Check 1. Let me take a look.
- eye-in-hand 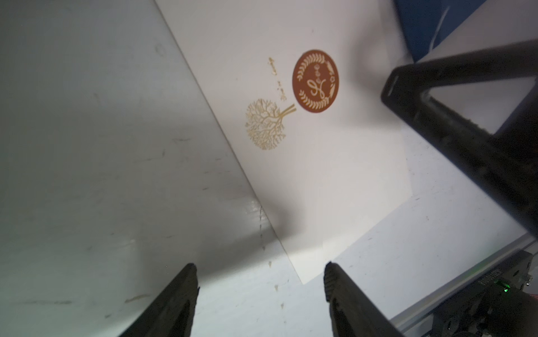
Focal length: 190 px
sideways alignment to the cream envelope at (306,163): Right by 2 cm.
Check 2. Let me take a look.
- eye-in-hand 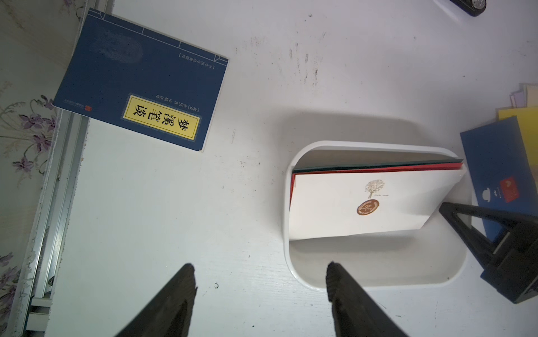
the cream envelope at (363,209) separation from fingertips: 19 cm.
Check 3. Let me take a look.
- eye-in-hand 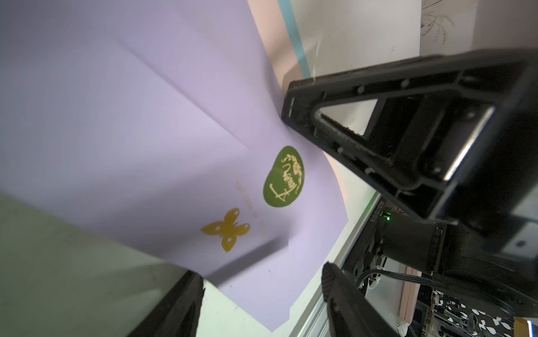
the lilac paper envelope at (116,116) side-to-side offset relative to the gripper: Left by 5 cm.
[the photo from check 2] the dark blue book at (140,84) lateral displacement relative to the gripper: Left by 17 cm.
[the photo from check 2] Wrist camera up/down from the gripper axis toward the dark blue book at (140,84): Up.
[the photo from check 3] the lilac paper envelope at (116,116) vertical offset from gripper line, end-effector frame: Up by 7 cm.
